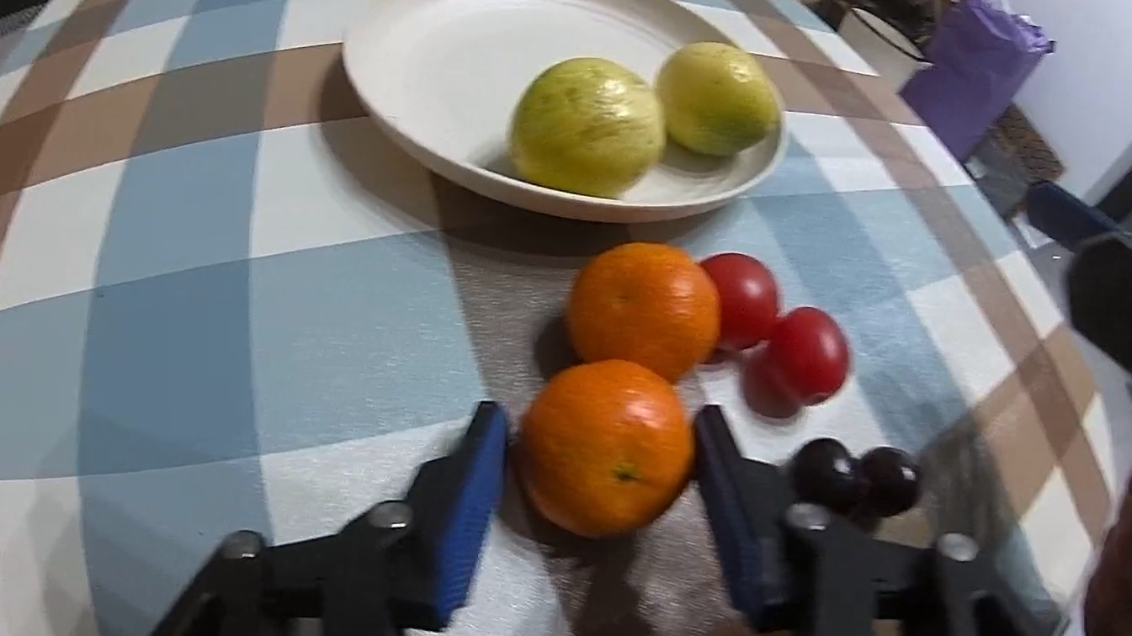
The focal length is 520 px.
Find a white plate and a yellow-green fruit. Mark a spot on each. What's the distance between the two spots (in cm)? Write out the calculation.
White plate: at (442, 57), depth ≈ 21.2 cm
Yellow-green fruit: at (587, 129), depth ≈ 14.7 cm
Offset across the image ≈ 8.9 cm
Depth offset = 21.2 - 14.7 = 6.5 cm
Distance = √(offset across the image² + depth offset²) = √(8.9² + 6.5²) = 11.0 cm
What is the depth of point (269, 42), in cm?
19.8
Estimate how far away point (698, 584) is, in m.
0.121
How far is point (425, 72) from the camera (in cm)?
20.3
